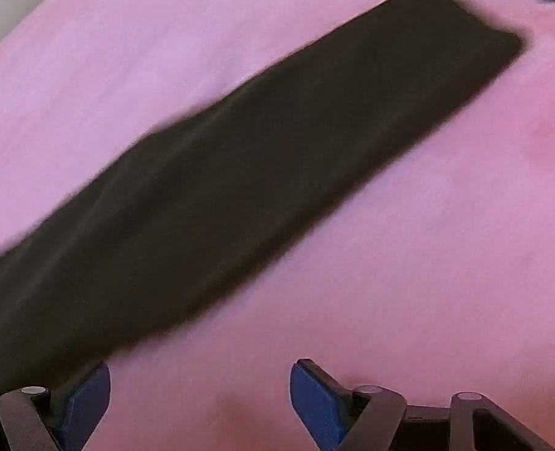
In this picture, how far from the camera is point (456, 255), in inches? ~6.4 in.
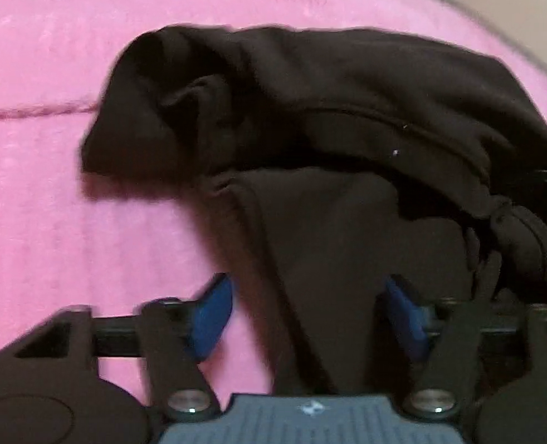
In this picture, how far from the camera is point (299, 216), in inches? ~6.1 in.
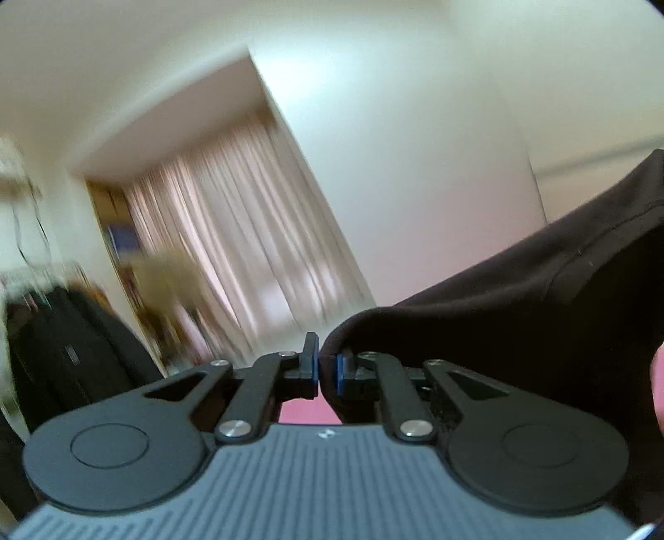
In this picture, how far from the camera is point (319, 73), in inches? ~51.7 in.
